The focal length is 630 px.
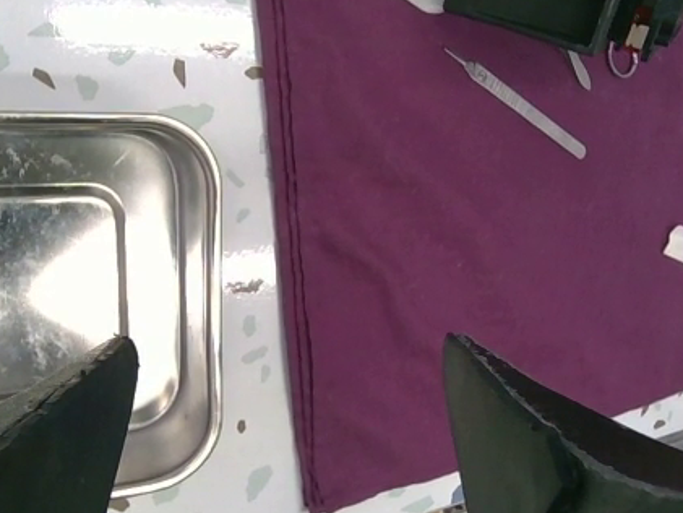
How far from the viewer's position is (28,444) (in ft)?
0.299

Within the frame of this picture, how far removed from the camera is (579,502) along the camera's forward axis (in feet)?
0.246

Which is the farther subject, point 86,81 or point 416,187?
point 416,187

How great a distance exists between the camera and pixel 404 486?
1.270 feet

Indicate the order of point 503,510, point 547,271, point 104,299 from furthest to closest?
point 547,271
point 104,299
point 503,510

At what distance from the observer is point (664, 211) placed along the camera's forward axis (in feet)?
1.462

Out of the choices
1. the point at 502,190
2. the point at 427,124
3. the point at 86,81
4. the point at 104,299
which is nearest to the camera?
the point at 86,81

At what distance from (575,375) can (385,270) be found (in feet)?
0.584

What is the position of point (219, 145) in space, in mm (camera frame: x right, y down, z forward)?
(-57, -52, 295)

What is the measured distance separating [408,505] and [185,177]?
0.248 meters

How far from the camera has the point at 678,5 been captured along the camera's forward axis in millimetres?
246

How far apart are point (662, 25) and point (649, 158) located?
0.195m

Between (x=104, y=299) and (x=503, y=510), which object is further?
(x=104, y=299)

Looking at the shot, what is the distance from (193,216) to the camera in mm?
296

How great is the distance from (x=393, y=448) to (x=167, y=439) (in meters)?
0.143

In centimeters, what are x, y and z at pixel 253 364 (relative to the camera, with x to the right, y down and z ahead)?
(-4.6, 5.6, 32.9)

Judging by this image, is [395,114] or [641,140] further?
[641,140]

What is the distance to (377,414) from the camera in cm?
36.5

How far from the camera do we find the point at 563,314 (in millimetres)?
420

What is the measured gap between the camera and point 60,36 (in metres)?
0.255

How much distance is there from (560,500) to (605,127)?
370mm

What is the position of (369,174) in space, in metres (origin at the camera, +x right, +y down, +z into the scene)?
(0.014, -0.043, 0.330)

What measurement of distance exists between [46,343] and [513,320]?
26.8 centimetres
